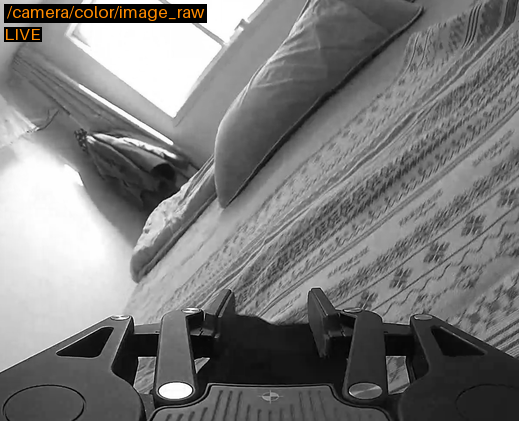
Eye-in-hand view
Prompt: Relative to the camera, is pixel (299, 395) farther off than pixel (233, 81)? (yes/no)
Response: no

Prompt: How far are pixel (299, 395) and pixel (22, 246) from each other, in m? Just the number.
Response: 2.07

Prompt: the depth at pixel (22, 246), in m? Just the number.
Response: 1.55

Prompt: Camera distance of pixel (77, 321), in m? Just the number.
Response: 1.52

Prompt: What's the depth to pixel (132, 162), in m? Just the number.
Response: 2.20

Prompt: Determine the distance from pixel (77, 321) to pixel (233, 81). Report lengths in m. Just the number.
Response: 1.89

